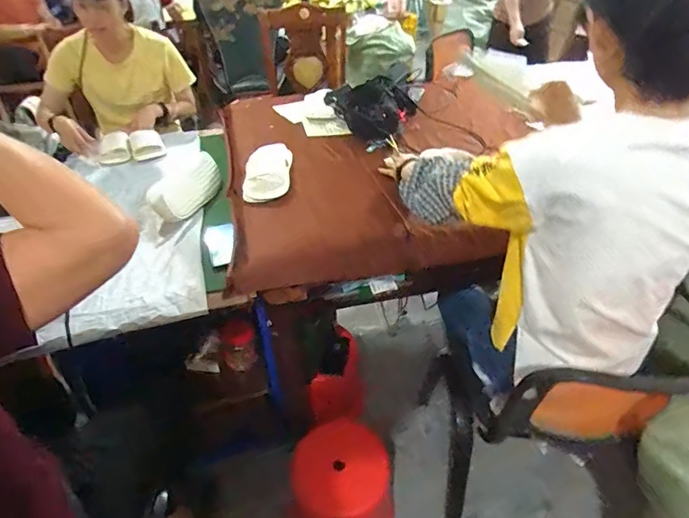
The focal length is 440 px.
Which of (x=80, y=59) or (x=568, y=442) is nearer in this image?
(x=568, y=442)

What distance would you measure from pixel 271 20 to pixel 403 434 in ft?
5.988

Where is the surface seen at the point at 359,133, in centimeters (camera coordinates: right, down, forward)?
(4.3, -37.2, 130.4)

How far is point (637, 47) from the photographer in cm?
52.9

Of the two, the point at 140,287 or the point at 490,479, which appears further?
the point at 490,479

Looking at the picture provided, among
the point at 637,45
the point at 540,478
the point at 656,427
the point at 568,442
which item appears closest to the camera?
the point at 637,45

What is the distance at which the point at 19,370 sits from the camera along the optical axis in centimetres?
102.8

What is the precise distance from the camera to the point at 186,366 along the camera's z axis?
119.2cm

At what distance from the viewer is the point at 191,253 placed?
1.047 meters

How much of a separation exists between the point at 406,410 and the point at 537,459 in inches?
15.53

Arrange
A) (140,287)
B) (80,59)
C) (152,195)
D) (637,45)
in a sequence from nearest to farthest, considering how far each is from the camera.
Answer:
1. (637,45)
2. (140,287)
3. (152,195)
4. (80,59)

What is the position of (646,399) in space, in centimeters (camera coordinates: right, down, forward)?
(54.4, 25.3, 79.5)

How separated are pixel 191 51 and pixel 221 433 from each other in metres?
2.144

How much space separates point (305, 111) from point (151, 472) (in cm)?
111.7

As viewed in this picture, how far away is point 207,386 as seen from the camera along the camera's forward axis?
3.867 ft

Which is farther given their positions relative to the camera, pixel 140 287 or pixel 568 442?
pixel 140 287

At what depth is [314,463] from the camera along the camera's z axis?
1.076m

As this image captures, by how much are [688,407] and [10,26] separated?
9.776 ft

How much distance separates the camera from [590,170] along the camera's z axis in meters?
0.593

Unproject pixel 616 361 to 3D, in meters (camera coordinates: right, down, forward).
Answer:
(0.498, 0.188, 0.808)

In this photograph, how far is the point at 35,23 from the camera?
6.975 ft

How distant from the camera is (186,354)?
47.10 inches

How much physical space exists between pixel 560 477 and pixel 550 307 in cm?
71.4
